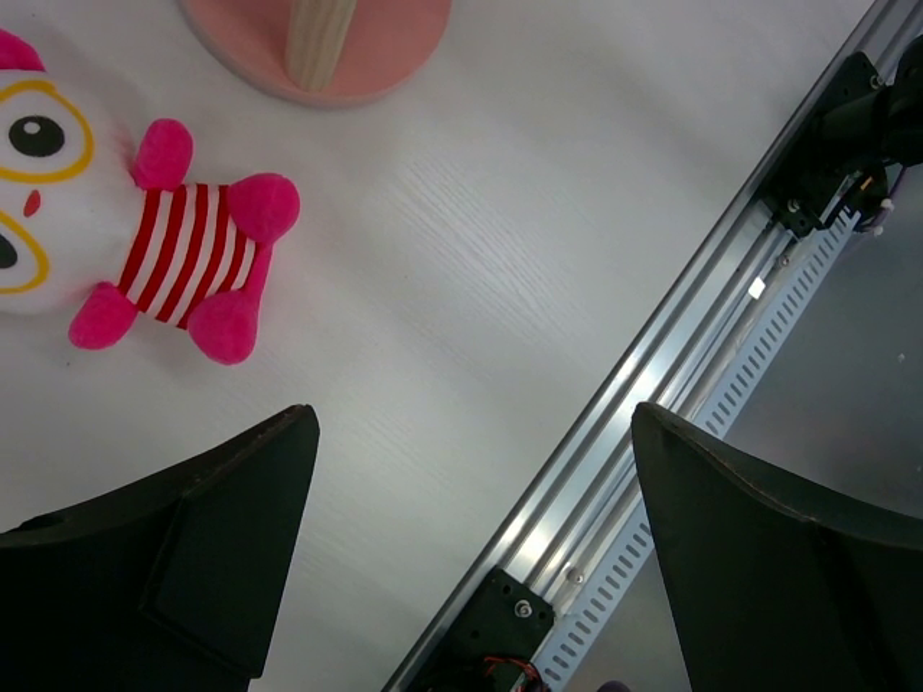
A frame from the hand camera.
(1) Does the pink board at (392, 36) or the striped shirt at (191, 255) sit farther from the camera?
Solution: the pink board
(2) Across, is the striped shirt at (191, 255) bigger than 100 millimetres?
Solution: no
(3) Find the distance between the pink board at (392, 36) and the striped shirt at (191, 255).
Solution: 19.9 centimetres
